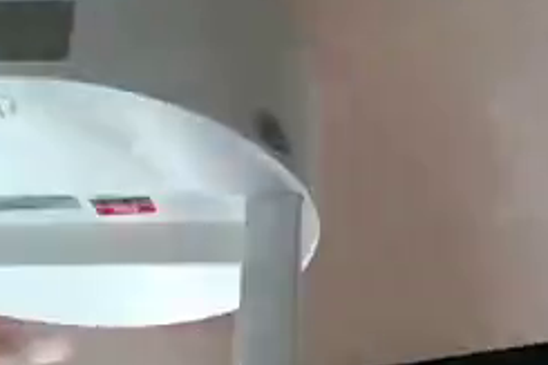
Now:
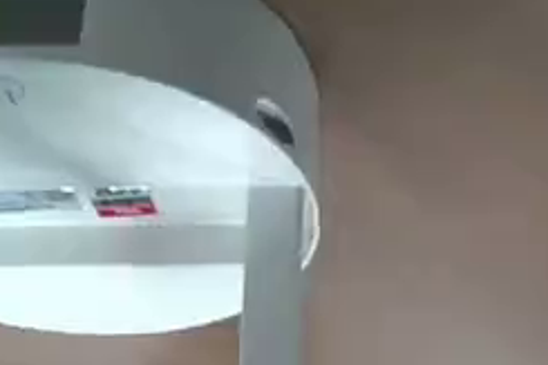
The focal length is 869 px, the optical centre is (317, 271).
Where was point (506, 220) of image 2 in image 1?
hidden
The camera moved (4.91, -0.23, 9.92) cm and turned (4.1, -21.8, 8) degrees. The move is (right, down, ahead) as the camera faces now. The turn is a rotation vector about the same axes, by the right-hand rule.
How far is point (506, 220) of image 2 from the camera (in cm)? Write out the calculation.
Match in image 1: hidden, so can't triangulate
Depth ≈ 27.5 cm
